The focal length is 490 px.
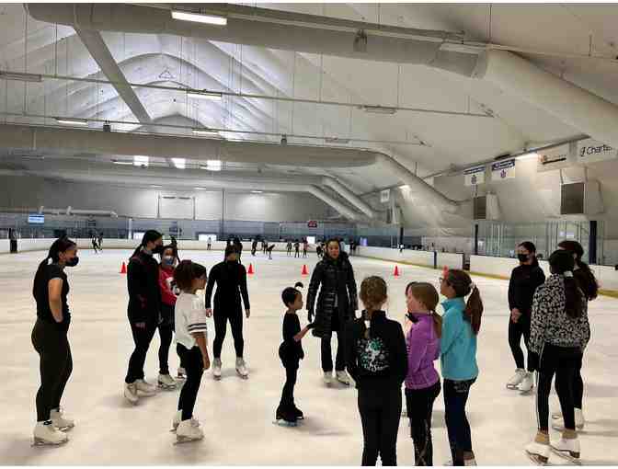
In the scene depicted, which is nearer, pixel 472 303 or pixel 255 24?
pixel 472 303

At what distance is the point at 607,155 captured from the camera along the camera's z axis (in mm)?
13062

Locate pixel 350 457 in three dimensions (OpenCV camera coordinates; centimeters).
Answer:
(29, 156, 342)

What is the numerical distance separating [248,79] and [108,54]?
725cm

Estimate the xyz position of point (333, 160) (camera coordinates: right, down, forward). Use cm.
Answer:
(117, -356, 2341)

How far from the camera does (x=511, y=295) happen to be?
4859 mm

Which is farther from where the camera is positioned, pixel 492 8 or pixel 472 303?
pixel 492 8

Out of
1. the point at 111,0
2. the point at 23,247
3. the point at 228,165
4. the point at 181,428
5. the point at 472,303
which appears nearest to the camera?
the point at 472,303

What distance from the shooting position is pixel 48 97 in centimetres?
2128

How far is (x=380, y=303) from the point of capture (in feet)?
8.39

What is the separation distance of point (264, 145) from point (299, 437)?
64.9 ft

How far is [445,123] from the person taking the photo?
711 inches

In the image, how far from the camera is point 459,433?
3.04 m

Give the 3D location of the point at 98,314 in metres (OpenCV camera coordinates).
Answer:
(-3.91, 1.50, 9.06)

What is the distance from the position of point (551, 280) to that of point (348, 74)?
14172 mm

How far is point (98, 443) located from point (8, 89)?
2011 cm

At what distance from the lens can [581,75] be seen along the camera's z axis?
1120 centimetres

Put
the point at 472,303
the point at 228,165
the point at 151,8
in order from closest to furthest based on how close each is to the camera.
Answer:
the point at 472,303
the point at 151,8
the point at 228,165

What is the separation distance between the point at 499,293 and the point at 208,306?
11245 millimetres

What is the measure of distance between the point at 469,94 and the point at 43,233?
3024cm

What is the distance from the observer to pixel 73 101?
23.0m

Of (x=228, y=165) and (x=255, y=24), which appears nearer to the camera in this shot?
(x=255, y=24)

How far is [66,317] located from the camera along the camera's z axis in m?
3.60
